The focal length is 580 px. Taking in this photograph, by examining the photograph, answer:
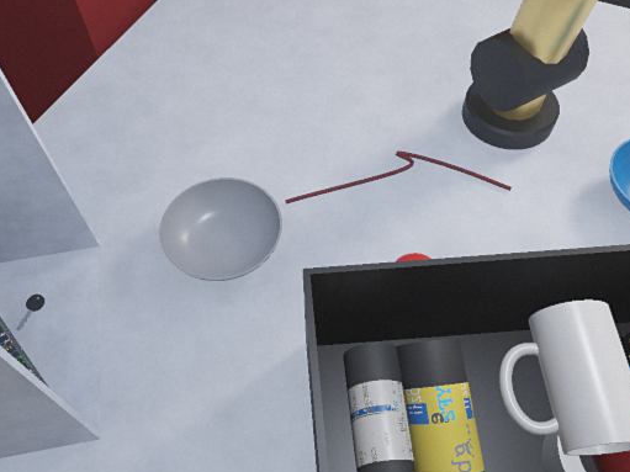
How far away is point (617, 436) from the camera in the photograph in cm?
44.0

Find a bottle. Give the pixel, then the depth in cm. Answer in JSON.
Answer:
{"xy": [385, 461], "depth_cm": 54.2}

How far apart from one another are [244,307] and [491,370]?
288 mm

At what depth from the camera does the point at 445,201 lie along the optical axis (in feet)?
2.564

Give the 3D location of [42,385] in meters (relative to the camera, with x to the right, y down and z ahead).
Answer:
(-0.229, 0.126, 0.485)

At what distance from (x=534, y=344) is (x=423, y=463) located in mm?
142

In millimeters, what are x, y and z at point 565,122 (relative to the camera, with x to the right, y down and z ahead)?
(361, -164, 857)

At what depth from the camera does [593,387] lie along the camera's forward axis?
459mm

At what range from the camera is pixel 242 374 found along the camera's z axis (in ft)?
2.141

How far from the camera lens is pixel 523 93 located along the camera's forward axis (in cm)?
73.1

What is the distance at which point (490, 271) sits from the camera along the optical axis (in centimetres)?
55.2

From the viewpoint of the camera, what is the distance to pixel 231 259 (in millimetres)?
729

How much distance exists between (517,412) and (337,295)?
186 mm

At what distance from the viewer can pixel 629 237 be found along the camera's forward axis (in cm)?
74.9
